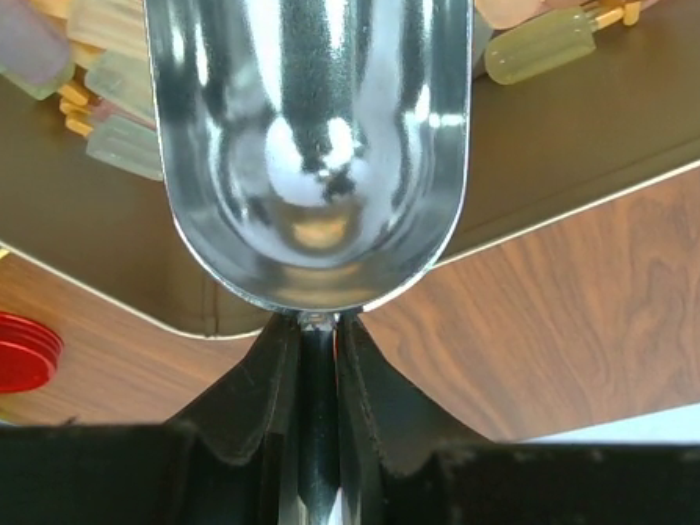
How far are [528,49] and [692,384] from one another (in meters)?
0.361

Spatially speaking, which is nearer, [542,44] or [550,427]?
[542,44]

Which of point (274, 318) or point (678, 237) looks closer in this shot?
point (274, 318)

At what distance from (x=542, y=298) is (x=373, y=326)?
0.278 ft

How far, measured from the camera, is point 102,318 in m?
0.280

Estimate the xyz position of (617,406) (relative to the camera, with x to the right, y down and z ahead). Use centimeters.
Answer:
(19.7, 10.6, 46.1)

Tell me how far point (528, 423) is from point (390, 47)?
1.375ft

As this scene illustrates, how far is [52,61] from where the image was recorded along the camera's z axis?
0.145 m

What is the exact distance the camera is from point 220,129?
0.112 m

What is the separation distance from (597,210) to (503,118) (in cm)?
9.8

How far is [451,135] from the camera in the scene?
0.115m

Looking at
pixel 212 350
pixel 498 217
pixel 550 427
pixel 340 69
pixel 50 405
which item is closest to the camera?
pixel 340 69

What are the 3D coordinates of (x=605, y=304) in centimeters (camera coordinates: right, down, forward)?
(13.1, 2.2, 32.1)

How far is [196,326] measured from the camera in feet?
0.579

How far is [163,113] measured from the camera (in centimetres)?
11.0

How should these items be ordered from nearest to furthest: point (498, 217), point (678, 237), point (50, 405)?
point (498, 217), point (678, 237), point (50, 405)

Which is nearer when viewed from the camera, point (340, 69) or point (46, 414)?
point (340, 69)

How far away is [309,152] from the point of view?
11.3 centimetres

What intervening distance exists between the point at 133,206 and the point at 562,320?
0.780 ft

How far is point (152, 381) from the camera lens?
1.123ft

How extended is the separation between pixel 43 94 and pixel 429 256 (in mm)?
111

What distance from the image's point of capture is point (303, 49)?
0.349ft

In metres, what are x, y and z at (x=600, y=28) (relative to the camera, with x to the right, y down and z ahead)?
(0.066, -0.062, 0.163)
